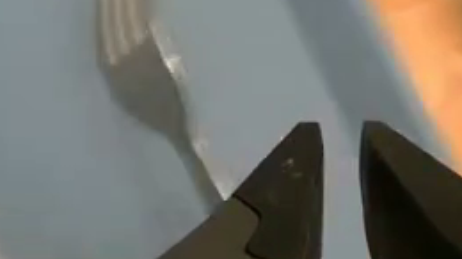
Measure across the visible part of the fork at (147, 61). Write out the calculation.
Real size ≈ 2.3 cm
Opposite edges: (105, 74), (178, 53)
Size in the image = √((178 − 105)² + (74 − 53)²) = 76 px
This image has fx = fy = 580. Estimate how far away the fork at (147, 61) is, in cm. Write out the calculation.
Distance from the camera = focal length × real size ÷ size in the image = 580 × 2.3 ÷ 76 = 17.6 cm
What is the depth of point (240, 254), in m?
0.061
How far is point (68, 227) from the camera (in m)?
0.134
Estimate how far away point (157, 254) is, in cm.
14.5
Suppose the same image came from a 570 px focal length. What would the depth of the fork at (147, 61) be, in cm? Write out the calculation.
Distance from the camera = focal length × real size ÷ size in the image = 570 × 2.3 ÷ 76 = 17.2 cm
